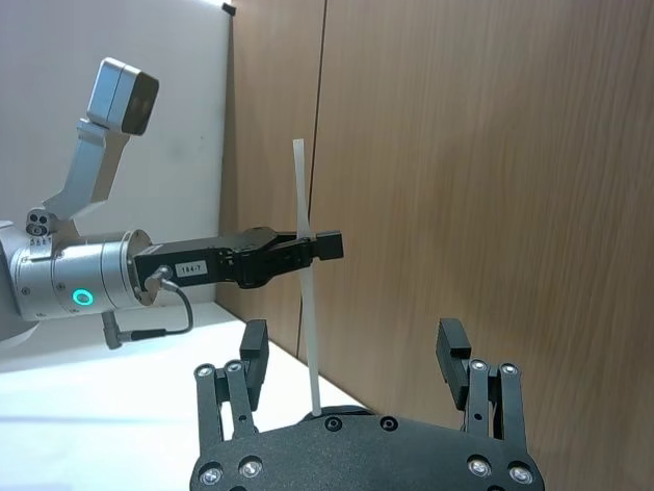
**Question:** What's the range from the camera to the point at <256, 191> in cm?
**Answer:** 85.5

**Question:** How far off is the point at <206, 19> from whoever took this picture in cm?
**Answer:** 90.2

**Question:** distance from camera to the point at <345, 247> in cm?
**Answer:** 63.6

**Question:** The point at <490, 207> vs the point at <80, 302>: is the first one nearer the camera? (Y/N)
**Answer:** N.

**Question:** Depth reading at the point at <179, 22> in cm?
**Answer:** 87.0

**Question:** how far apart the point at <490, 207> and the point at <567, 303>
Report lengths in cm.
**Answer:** 12.2

